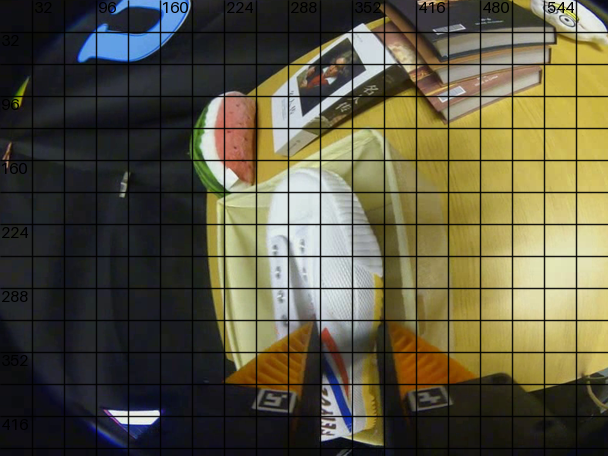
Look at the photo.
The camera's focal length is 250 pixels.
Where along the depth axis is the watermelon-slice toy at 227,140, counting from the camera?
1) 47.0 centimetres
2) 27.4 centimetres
1
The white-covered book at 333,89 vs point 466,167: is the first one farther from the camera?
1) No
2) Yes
2
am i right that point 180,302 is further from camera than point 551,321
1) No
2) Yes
2
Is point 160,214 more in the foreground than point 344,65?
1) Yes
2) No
2
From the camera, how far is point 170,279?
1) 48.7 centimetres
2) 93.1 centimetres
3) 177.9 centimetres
2
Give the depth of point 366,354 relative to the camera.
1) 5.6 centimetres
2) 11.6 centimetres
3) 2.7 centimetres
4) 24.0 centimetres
2
